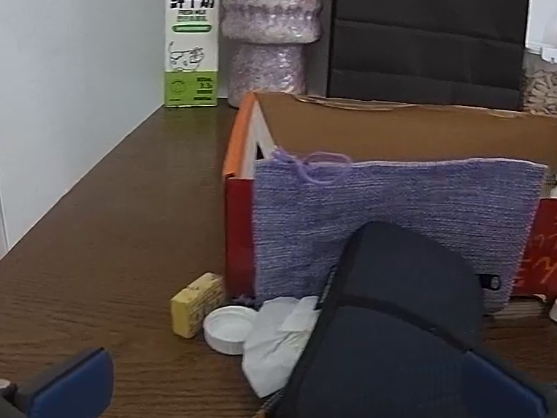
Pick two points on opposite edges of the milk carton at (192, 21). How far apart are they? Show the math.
Actual size ≈ 6.9 cm
Opposite edges: (165, 21), (218, 22)
Size in pixels = sqrt((218 - 165)^2 + (22 - 21)^2) = 53 px
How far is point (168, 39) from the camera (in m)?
0.679
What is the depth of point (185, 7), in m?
0.666
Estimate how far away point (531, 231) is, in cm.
27.9
